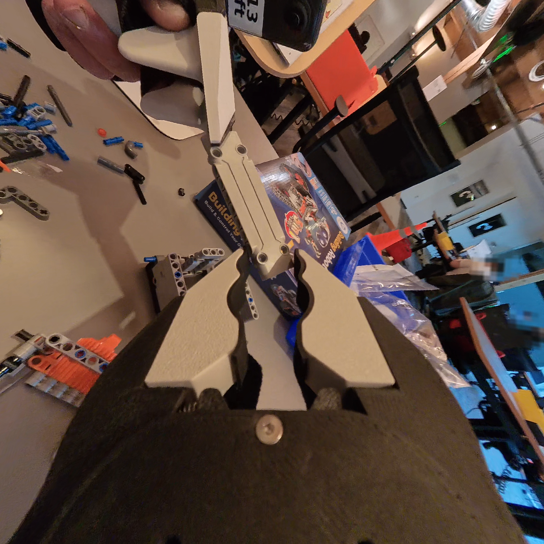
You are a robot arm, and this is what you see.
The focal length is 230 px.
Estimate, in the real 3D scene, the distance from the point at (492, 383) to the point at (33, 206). About 257.9 cm.
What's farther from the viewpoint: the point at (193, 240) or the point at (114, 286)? The point at (193, 240).
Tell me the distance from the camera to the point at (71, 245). About 20.0 cm.
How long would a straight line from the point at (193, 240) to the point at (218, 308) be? About 23.0 cm.
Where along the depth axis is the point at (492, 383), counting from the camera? About 172.6 cm.
